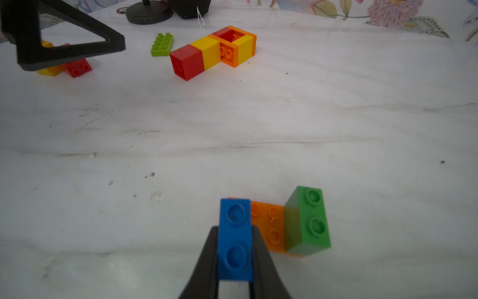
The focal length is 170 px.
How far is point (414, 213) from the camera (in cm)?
14.6
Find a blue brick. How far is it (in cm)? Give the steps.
Position in the image: (234, 237)
Opposite edges: (217, 240), (252, 240)
Span in the image = 252 − 217 = 35 px
Real span ≈ 1.6 cm
Distance = focal length × real span ÷ span in the image = 170 × 1.6 ÷ 35 = 7.8 cm
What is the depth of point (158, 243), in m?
0.133
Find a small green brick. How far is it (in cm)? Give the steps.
Position in the image: (161, 47)
Opposite edges: (154, 42), (171, 47)
Span in the image = √((171 − 154)² + (47 − 42)²) = 18 px
Real span ≈ 3.5 cm
Distance = focal length × real span ÷ span in the image = 170 × 3.5 ÷ 18 = 33.1 cm
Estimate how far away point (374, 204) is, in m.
0.150
